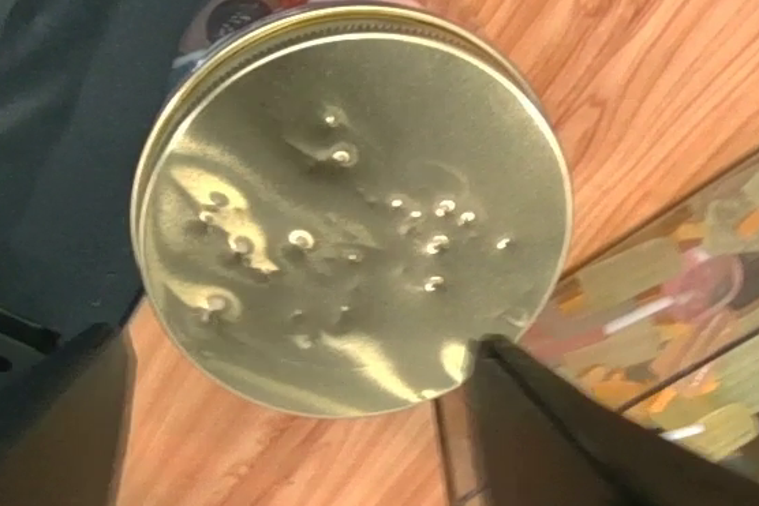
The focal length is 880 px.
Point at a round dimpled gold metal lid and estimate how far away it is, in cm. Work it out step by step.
Position in the image: (351, 195)
Endpoints: (159, 316), (535, 104)
Span in pixels = √((535 - 159)² + (316 - 104)²) = 432 px
Actual span ≈ 8.3 cm
Distance from the camera = focal length · actual span / span in pixels = 880 · 8.3 / 432 = 16.9 cm
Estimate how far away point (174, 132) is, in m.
0.159
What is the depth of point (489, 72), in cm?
15.3
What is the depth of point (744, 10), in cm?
21.7
